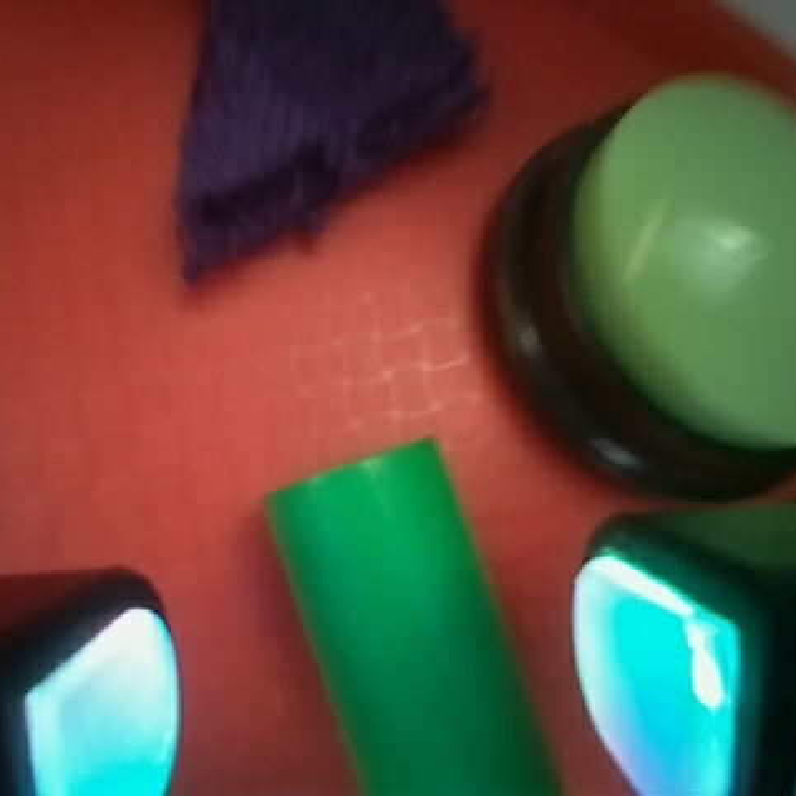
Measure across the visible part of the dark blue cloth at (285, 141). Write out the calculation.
Actual size ~ 6.2 cm
Opposite edges: (181, 141), (443, 141)
Apparent size = 443 - 181 = 262 px
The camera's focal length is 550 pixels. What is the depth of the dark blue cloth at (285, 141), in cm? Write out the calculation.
Depth = focal length * actual size / apparent size = 550 * 6.2 / 262 = 13.0 cm
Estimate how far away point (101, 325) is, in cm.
11.5
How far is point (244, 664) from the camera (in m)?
0.107
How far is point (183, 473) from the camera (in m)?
0.112
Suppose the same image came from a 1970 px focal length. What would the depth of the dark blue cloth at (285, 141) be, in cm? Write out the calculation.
Depth = focal length * actual size / apparent size = 1970 * 6.2 / 262 = 46.6 cm
